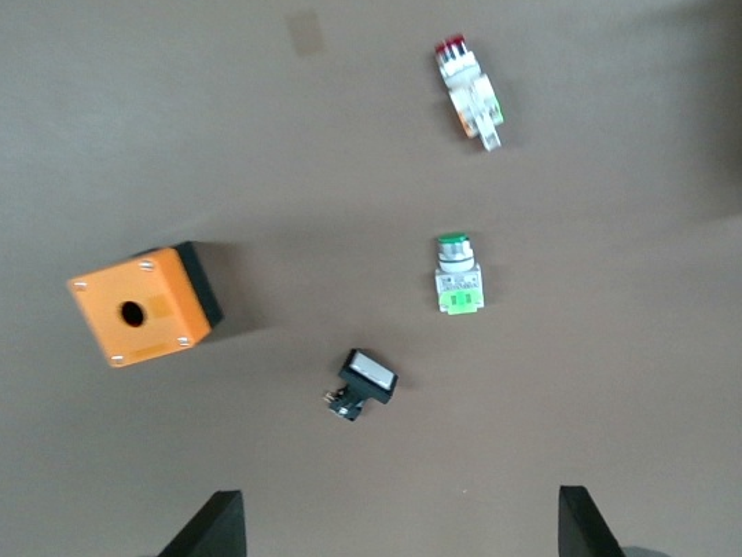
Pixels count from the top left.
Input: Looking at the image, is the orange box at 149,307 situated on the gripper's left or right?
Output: The lateral correction needed for the orange box at 149,307 is to the left.
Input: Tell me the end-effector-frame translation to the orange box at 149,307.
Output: The fingertips will meet the orange box at 149,307 after a gripper-frame move of 21.2 centimetres left, 3.4 centimetres up and 24.5 centimetres forward.
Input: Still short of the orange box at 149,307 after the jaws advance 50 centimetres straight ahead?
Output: no
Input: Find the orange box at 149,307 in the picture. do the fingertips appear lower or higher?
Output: The fingertips are lower in the picture.
